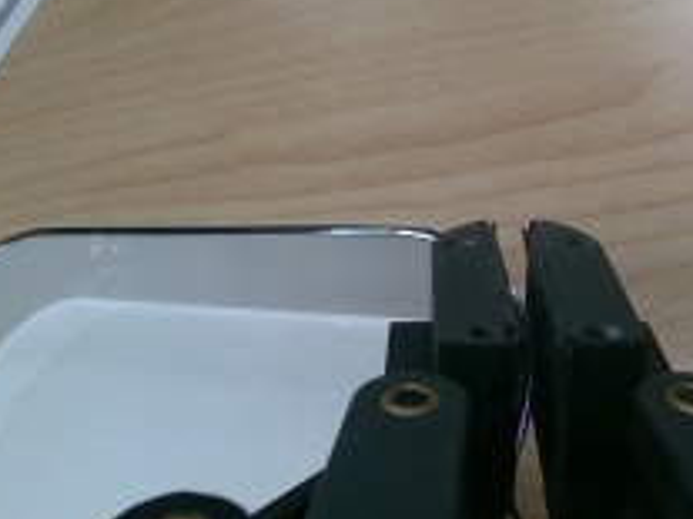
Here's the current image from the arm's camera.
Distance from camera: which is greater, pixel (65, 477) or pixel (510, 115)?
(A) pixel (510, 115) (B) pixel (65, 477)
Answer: A
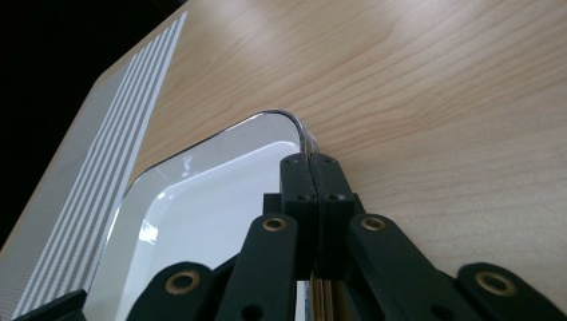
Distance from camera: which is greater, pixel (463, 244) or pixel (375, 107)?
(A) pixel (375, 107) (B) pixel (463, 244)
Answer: A
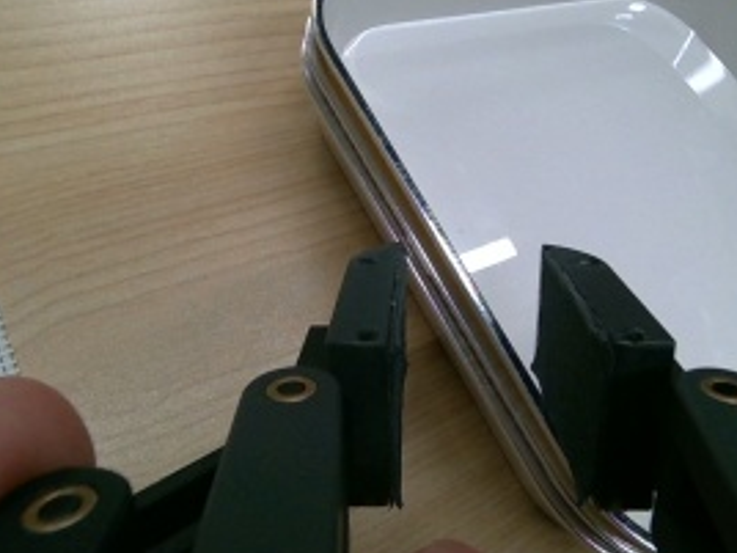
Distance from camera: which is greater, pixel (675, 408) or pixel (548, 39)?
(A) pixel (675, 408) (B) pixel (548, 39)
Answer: B
